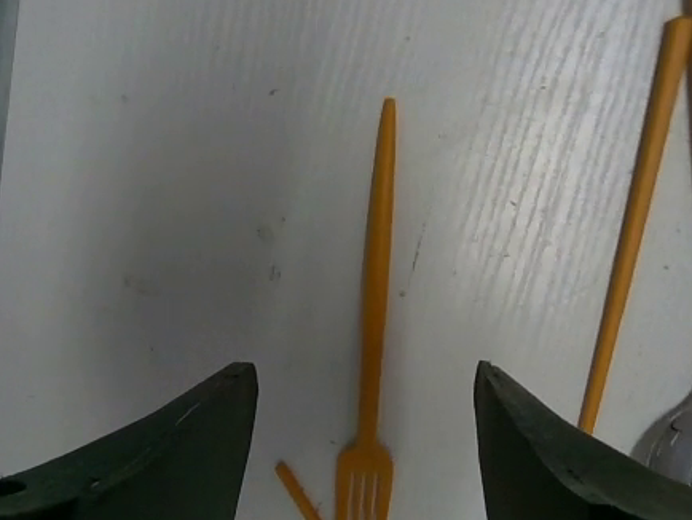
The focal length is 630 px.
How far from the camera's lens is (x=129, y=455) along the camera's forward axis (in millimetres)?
89

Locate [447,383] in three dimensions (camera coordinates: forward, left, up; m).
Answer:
(0.239, -0.040, -0.048)

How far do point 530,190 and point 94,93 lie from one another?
160 millimetres

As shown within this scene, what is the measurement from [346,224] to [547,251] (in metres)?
0.075

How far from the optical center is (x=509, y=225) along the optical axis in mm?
227

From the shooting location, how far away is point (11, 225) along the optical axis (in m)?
0.245

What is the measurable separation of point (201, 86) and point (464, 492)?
18.5 cm

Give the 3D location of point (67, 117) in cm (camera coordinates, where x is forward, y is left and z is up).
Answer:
(23.7, 10.0, 5.1)

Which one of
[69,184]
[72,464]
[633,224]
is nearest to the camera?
[72,464]

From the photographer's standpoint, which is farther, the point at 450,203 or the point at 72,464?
the point at 450,203

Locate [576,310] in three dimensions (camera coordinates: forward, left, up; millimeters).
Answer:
(230, -87, -19)

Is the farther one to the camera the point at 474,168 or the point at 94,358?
the point at 94,358

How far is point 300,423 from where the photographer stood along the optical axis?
0.247 metres

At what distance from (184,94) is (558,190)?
0.138 meters

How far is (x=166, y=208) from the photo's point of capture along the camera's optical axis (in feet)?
0.782

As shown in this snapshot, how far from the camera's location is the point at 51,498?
0.230ft

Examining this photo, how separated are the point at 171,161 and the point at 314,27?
0.070m

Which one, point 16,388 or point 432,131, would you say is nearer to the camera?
point 432,131

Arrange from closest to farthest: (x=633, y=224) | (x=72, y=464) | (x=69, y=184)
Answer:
(x=72, y=464) → (x=633, y=224) → (x=69, y=184)

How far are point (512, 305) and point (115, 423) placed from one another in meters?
0.165

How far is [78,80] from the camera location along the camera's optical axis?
0.234 metres

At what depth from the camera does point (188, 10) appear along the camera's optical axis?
226 millimetres

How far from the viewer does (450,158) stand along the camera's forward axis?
225 millimetres
